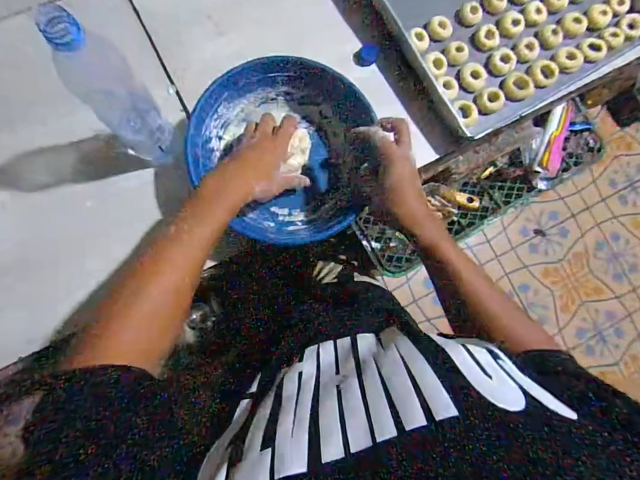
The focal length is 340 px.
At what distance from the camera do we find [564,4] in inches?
23.95

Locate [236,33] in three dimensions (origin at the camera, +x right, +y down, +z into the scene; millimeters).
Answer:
(-170, -422, 696)

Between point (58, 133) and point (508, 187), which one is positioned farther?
point (508, 187)

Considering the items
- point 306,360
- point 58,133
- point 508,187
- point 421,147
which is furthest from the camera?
point 508,187

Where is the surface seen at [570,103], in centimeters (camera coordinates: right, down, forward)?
(56.0, -30.6, 76.1)

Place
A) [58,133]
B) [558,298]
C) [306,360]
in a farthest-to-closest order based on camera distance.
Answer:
[558,298]
[58,133]
[306,360]

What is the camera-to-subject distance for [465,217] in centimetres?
75.1

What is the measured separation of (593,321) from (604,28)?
1419mm

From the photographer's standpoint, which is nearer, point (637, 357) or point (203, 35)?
point (203, 35)

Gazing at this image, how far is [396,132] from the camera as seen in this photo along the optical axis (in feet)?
1.464

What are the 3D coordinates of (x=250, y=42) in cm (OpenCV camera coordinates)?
(-14.4, -41.0, 70.7)

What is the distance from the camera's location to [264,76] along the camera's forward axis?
50.0cm

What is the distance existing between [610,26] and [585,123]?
0.698 feet

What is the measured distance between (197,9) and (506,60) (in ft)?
1.885

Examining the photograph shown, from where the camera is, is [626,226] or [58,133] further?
[626,226]

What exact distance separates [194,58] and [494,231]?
131.6cm

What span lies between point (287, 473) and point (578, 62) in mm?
755

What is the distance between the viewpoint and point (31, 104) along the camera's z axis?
60.2cm

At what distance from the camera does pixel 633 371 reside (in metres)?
1.640

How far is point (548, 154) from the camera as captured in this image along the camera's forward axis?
0.731 meters

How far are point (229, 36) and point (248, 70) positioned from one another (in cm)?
28.3

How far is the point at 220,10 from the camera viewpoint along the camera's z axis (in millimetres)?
673

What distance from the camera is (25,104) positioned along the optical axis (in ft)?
1.948
